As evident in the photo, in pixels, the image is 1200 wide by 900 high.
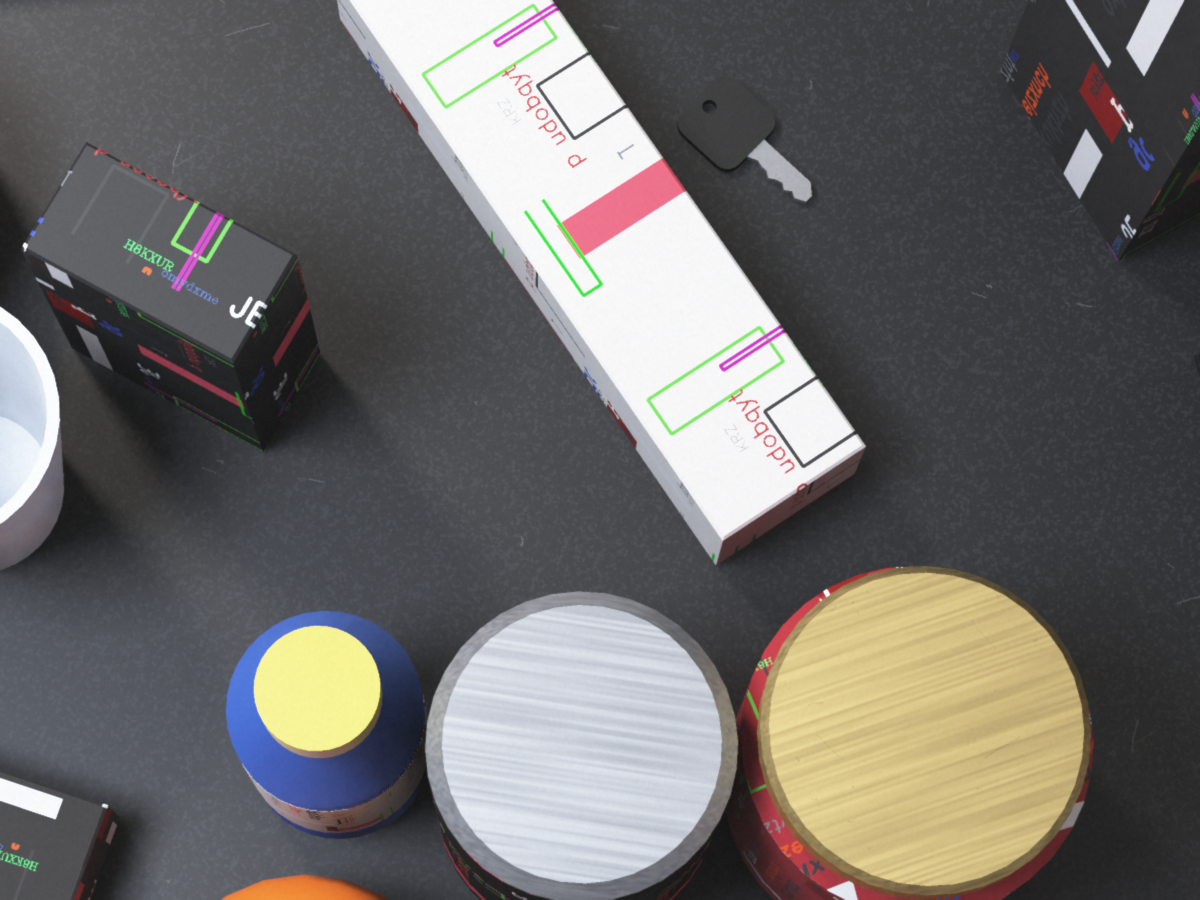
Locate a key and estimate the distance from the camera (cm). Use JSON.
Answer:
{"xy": [738, 135], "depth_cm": 96.2}

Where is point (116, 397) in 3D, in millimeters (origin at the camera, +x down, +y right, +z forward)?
(-14, -132, 945)

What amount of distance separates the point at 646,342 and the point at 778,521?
6.3cm

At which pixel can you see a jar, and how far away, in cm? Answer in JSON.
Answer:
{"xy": [909, 743], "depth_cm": 81.9}

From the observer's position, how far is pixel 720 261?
0.920m

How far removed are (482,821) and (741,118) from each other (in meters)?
0.244

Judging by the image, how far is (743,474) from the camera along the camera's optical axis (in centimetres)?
90.7

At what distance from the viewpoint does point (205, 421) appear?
0.944 metres

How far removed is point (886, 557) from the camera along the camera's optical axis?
93.9 cm

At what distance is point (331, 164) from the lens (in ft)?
3.153

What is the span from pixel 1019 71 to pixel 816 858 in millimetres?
248

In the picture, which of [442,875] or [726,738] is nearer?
[726,738]

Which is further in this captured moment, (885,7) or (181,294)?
(885,7)

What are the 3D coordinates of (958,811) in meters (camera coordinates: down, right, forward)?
(0.085, 0.084, 0.815)

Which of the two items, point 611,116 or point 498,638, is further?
point 611,116

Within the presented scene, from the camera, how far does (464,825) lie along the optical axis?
812 mm

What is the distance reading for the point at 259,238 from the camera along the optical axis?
2.798 ft

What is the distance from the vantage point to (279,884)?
2.840 ft

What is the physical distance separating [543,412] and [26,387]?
0.142m
